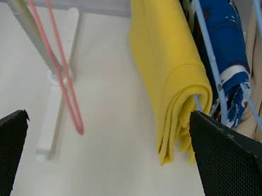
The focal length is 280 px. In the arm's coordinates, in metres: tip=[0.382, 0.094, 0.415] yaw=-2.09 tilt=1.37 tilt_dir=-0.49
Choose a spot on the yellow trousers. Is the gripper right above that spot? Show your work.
Yellow trousers: at (166, 62)
Going straight down, the gripper lands at: (143, 193)
Error right in the picture ≈ 0.044 m
Error up in the picture ≈ 0.101 m
Picture right, in the arm's axes = (cos(yaw), sin(yaw)) = (cos(-2.09), sin(-2.09)) = (-0.496, -0.868)
Picture up, in the arm's axes = (-sin(yaw), cos(yaw)) = (0.868, -0.496)
Move = error right * picture right + error up * picture up = 0.044 * (-0.496, -0.868) + 0.101 * (0.868, -0.496) = (0.066, -0.088) m
Goal = tip + move = (0.382, 0.094) + (0.066, -0.088) = (0.448, 0.006) m
Distance to move = sqrt(0.066^2 + (-0.088)^2) = 0.110 m
Lined up (within 0.02 m)? 0.110 >= 0.02, so no
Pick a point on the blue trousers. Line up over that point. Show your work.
Blue trousers: at (212, 20)
Going straight down, the gripper lands at: (143, 193)
Error right in the picture ≈ 0.101 m
Error up in the picture ≈ 0.157 m
Picture right, in the arm's axes = (cos(yaw), sin(yaw)) = (cos(-2.09), sin(-2.09)) = (-0.496, -0.868)
Picture up, in the arm's axes = (-sin(yaw), cos(yaw)) = (0.868, -0.496)
Move = error right * picture right + error up * picture up = 0.101 * (-0.496, -0.868) + 0.157 * (0.868, -0.496) = (0.086, -0.166) m
Goal = tip + move = (0.382, 0.094) + (0.086, -0.166) = (0.468, -0.072) m
Distance to move = sqrt(0.086^2 + (-0.166)^2) = 0.187 m
Lined up before the move (within 0.02 m)? 0.187 >= 0.02, so no
